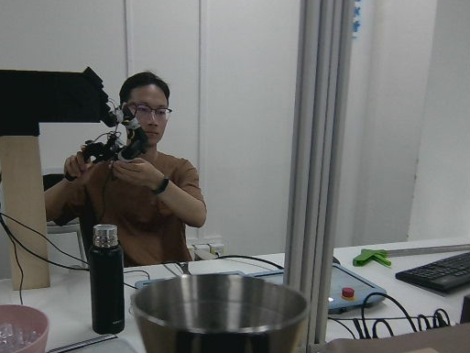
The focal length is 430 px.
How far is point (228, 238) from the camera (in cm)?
264.7
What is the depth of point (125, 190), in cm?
145.8
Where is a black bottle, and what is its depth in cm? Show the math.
Pixel: (106, 253)
Edge pixels: (105, 224), (107, 333)
Size in the image = √((107 − 105)² + (333 − 224)²) = 109 px
Actual size ≈ 22.5 cm
Depth = focal length × actual size / size in the image = 430 × 22.5 / 109 = 88.8 cm
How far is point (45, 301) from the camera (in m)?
1.04
